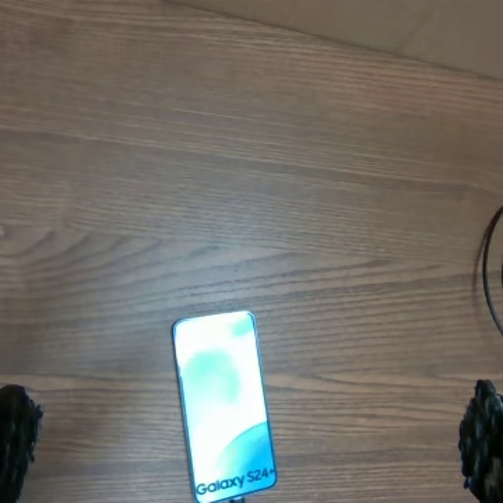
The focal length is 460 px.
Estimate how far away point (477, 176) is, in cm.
55.5
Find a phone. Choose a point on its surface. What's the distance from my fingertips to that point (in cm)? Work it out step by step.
Where the fingertips would meet: pixel (250, 413), depth: about 9.5 cm
Phone: pixel (215, 340), depth: about 41.3 cm
Forward = object depth - fingertip depth = 41.3 - 9.5 = 31.8 cm
Right of the fingertips: about -3.5 cm
Down from the fingertips: about 4.6 cm
Straight-line distance = sqrt(forward^2 + right^2 + down^2) = sqrt(31.8^2 + (-3.5)^2 + 4.6^2) = 32.3 cm
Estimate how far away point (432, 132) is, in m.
0.55
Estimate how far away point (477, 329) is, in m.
0.51
